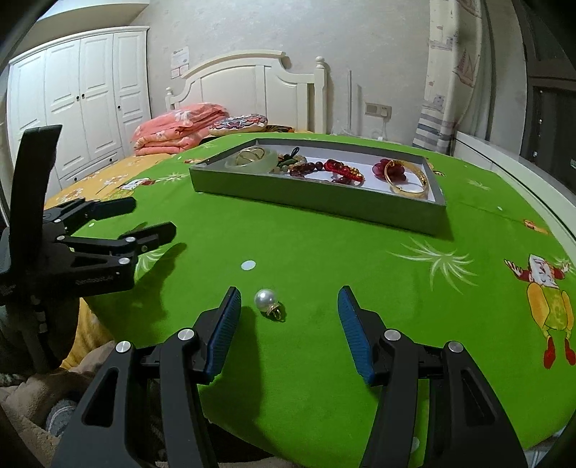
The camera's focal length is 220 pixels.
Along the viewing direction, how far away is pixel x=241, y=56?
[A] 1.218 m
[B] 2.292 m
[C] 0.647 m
[A] 1.218 m

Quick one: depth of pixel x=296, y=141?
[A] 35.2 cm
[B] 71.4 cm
[A] 35.2 cm

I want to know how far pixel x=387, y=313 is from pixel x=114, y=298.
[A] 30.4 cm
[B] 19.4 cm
[B] 19.4 cm

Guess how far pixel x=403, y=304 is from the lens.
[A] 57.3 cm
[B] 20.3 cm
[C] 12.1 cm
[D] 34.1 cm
[C] 12.1 cm

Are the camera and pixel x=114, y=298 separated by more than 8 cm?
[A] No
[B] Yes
[B] Yes

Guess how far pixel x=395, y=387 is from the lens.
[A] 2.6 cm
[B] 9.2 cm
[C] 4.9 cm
[C] 4.9 cm

